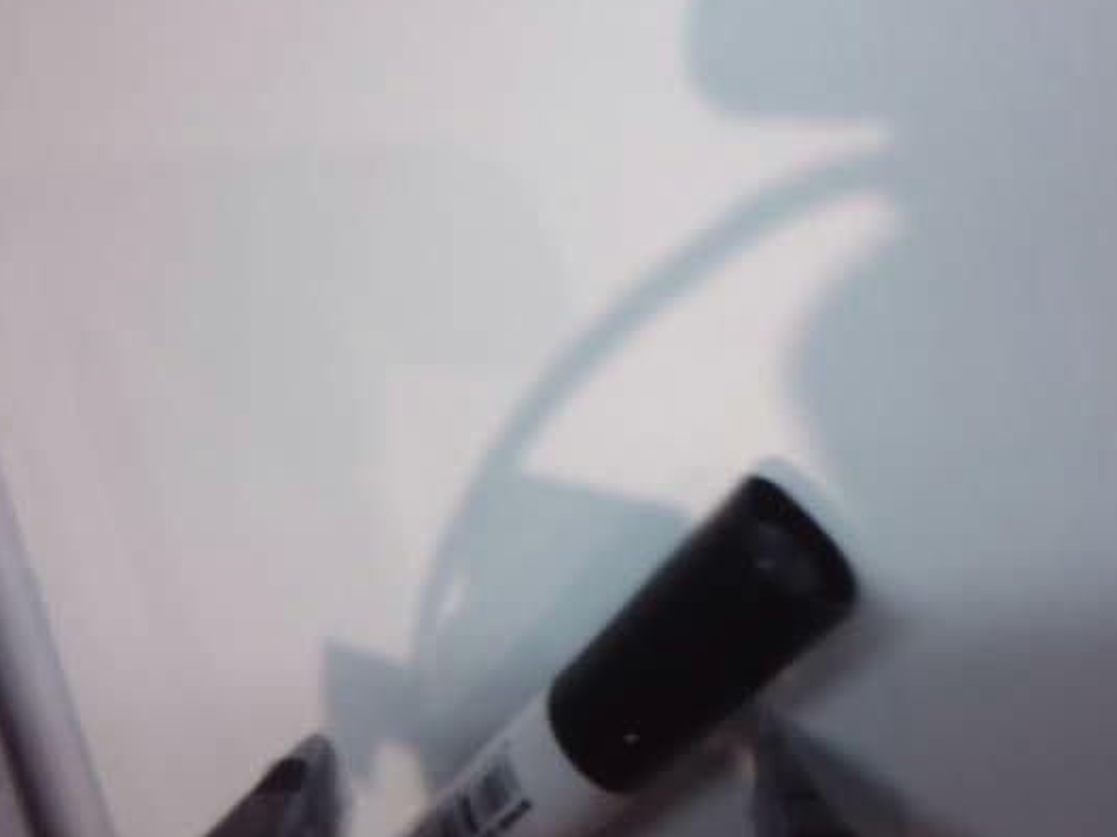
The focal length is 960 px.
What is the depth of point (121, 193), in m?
0.136
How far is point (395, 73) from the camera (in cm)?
11.4
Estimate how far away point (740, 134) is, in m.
0.097
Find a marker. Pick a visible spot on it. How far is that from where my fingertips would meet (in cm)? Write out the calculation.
Where the fingertips would meet: pixel (545, 753), depth ≈ 9.6 cm
Marker: pixel (757, 581), depth ≈ 9.1 cm
Forward = object depth − fingertip depth = 9.1 − 9.6 = -0.5 cm
Right of the fingertips ≈ 2.0 cm
Down from the fingertips ≈ -1.8 cm
Straight-line distance = √(forward² + right² + down²) = √((-0.5)² + 2.0² + (-1.8)²) = 2.7 cm
